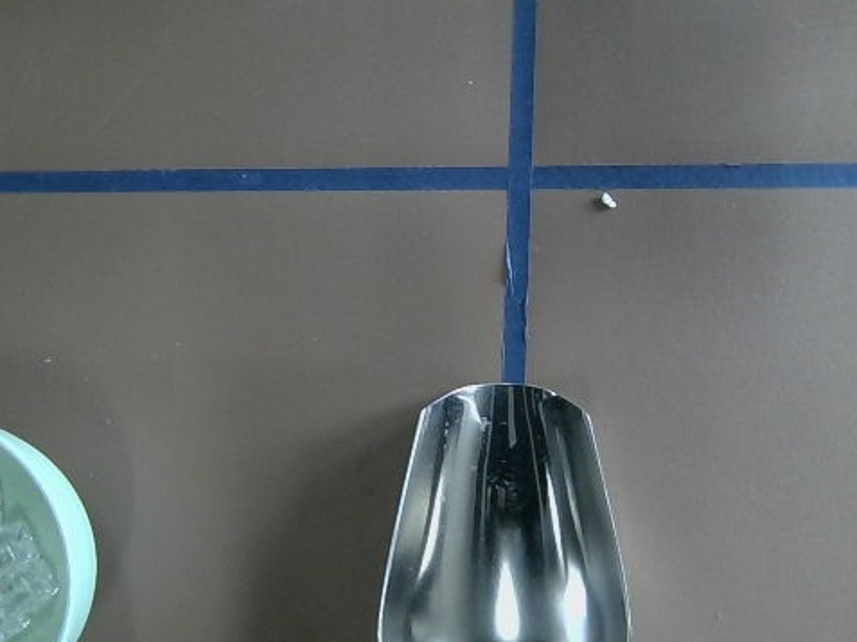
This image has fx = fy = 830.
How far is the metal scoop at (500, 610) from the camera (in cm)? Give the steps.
True span ≈ 10.0 cm
Opposite edges: (383, 591), (627, 632)
Apparent span = √((627 - 383)² + (632 - 591)²) = 247 px
Depth = focal length · true span / apparent span = 830 · 10.0 / 247 = 33.6 cm
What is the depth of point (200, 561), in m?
0.379
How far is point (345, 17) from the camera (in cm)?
37.1
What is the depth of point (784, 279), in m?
0.352
